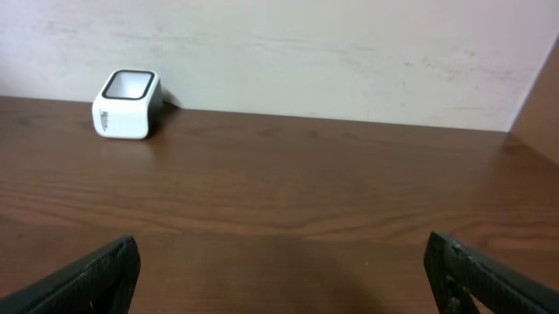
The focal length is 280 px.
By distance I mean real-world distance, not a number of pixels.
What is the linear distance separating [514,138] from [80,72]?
90.8 centimetres

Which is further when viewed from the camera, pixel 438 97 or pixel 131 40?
pixel 438 97

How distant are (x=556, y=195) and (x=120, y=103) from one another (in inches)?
27.02

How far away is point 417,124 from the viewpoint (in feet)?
2.00

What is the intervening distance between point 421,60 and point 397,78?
52 millimetres

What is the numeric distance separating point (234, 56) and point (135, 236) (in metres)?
0.38

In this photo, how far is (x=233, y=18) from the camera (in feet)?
1.67

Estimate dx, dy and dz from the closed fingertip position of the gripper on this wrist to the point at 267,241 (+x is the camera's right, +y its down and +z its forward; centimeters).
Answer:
(-1.0, 5.8, 21.5)

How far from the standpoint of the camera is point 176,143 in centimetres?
47.4

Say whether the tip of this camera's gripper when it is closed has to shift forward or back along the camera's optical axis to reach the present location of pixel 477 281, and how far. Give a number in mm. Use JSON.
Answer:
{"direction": "back", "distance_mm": 24}

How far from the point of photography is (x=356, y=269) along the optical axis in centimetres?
28.7

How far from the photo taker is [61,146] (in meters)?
0.44

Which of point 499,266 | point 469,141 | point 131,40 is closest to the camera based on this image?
point 499,266

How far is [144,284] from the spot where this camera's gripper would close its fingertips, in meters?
0.22

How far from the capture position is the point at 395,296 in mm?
263

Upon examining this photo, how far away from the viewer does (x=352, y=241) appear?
318mm

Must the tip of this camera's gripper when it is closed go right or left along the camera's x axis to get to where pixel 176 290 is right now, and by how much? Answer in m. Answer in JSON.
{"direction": "left", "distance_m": 0.090}

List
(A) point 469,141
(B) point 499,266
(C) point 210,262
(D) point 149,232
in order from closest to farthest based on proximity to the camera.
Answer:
(B) point 499,266 < (C) point 210,262 < (D) point 149,232 < (A) point 469,141

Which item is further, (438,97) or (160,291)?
(438,97)

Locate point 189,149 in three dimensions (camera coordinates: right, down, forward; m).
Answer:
(-0.143, -0.010, 0.461)

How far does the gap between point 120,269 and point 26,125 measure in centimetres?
56.6

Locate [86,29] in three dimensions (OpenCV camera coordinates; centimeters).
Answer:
(-35.2, -23.5, 51.9)

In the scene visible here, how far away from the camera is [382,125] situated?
603 mm

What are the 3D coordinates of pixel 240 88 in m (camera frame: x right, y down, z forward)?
(-0.074, -0.137, 0.575)

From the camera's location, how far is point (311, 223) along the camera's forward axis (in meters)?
0.34

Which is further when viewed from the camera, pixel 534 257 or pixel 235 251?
pixel 534 257

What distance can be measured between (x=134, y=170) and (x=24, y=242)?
145mm
